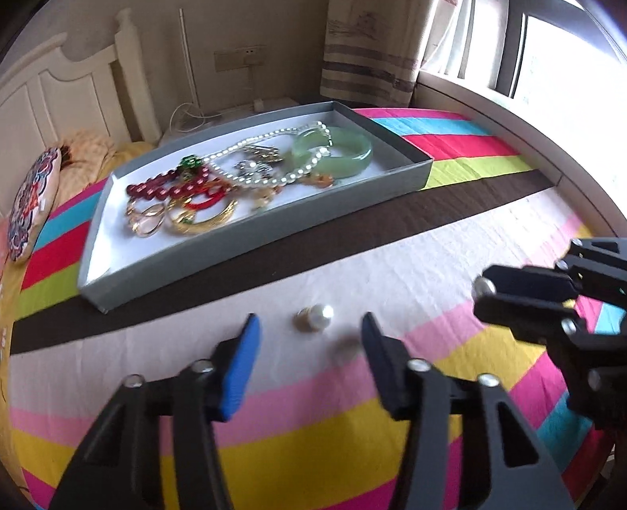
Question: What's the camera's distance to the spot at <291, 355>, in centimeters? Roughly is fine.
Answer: Around 12 cm.

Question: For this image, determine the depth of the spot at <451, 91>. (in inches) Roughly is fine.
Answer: That's 16 in.

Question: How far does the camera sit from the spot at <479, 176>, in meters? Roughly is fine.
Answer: I'd estimate 0.23 m.

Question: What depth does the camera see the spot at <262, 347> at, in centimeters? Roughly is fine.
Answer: 12 cm.

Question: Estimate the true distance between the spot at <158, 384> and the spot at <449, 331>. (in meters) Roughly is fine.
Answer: Best guess: 0.15 m.

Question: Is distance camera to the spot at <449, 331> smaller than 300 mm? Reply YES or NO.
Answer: YES

